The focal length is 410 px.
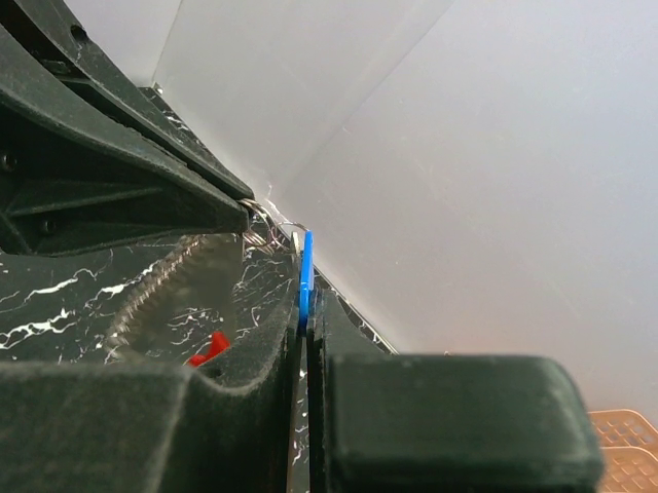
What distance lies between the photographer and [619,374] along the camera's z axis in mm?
648

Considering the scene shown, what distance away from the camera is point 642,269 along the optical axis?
0.589m

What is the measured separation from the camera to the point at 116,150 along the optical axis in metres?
0.126

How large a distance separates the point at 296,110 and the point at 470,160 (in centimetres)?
33.2

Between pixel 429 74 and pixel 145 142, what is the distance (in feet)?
1.974

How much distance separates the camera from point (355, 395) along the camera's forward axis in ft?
0.112

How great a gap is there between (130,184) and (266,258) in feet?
2.023

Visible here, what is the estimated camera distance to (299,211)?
2.726ft

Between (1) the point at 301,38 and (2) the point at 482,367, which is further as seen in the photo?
(1) the point at 301,38

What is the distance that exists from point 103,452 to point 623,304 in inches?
29.61

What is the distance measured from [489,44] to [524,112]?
0.112 m

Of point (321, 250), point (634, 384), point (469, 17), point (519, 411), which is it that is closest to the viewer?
point (519, 411)

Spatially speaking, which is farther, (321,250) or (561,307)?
(321,250)

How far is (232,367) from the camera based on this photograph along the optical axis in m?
0.076

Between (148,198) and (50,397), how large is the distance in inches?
4.92

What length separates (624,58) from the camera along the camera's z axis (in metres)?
0.526

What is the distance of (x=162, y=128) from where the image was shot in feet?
0.468

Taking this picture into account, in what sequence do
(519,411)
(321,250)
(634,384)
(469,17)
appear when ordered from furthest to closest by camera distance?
1. (321,250)
2. (634,384)
3. (469,17)
4. (519,411)

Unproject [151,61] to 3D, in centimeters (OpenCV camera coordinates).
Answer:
(-37.8, -40.1, 84.9)

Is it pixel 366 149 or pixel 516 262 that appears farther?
pixel 366 149

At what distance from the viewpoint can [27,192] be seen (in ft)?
0.443

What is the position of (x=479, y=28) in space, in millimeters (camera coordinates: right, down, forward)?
(220, -327, 589)

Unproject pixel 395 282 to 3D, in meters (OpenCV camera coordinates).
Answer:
(0.127, 0.063, 0.785)
